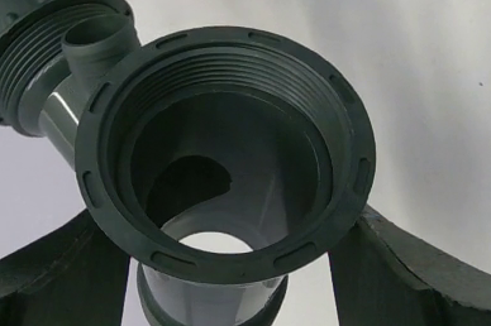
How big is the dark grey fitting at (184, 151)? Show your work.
True span ≈ 6.2 cm
Edges: (102, 83), (315, 258)
Span in pixels = √((315 − 102)² + (258 − 83)²) = 276 px
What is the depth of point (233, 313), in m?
0.13
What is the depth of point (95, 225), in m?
0.11
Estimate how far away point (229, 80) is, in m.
0.13
